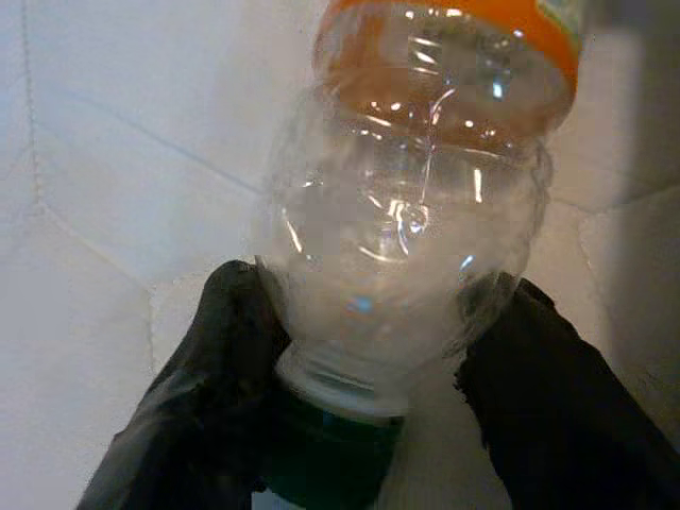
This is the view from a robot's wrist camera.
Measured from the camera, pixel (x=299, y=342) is 8cm away.
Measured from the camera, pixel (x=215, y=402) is 6cm away.
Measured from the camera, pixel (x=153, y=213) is 12cm away.
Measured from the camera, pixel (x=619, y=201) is 9cm away.
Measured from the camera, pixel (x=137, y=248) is 12cm away.
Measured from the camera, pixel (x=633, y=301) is 9cm away.
